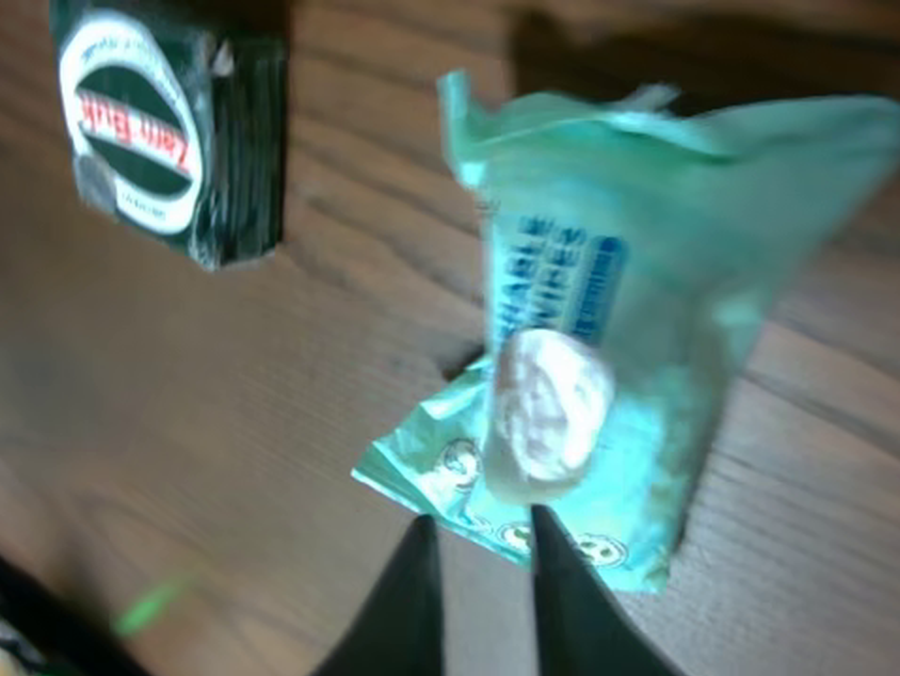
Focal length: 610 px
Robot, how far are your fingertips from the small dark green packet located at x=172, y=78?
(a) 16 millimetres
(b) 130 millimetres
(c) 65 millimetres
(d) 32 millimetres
b
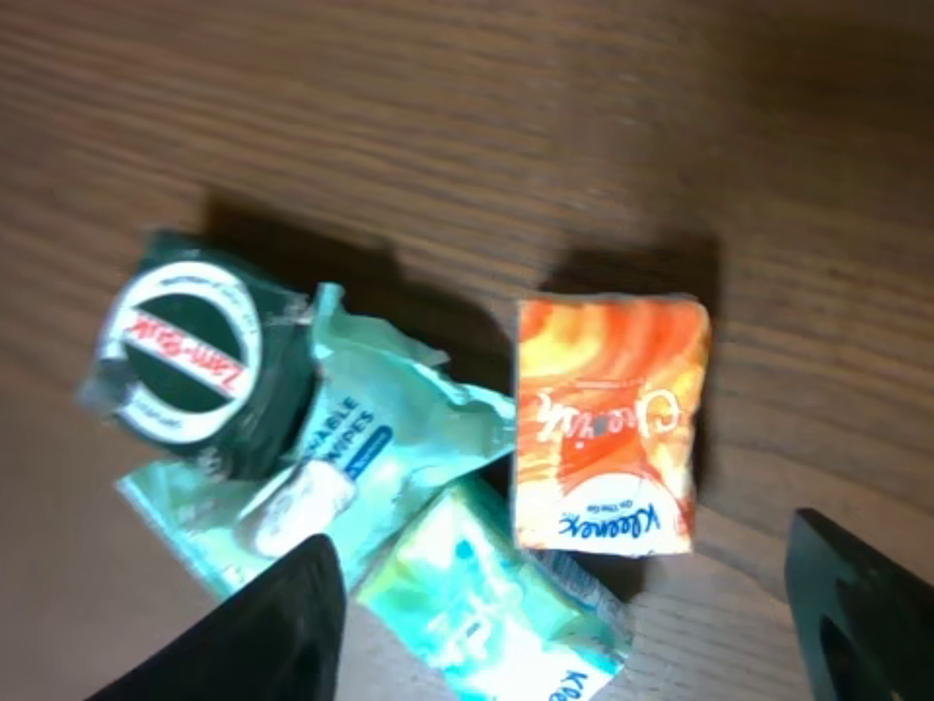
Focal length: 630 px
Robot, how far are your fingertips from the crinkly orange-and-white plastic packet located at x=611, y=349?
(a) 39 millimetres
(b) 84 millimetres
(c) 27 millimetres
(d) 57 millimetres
b
